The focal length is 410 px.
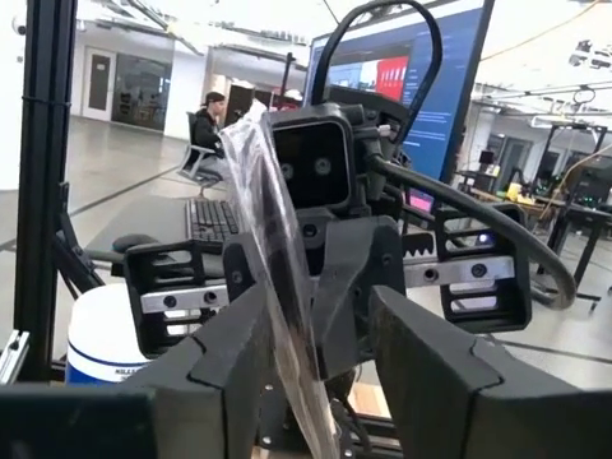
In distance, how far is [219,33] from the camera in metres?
5.153

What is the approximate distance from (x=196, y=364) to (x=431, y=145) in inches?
31.34

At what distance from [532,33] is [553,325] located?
3088mm

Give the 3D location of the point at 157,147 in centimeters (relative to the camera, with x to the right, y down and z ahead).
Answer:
(-190.5, -105.3, 519.2)

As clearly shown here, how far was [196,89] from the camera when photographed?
5.303 m

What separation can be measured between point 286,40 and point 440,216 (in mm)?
5480

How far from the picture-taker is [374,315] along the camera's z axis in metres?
0.101

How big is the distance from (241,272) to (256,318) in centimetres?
10.0

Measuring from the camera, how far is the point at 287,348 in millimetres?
116

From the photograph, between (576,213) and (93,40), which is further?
(93,40)

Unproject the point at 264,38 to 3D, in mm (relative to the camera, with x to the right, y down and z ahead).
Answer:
(-524, -2388, 5158)

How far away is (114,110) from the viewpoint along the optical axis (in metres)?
5.316

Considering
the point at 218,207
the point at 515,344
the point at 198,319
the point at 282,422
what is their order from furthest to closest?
the point at 515,344 > the point at 218,207 > the point at 282,422 > the point at 198,319

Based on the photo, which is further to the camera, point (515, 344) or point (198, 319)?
point (515, 344)

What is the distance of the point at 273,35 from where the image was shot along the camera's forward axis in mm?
5119

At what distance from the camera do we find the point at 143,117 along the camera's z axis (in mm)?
5374

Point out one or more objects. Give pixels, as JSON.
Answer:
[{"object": "clear-wrapped packet", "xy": [274, 255]}]

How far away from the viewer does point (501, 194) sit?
5227 mm
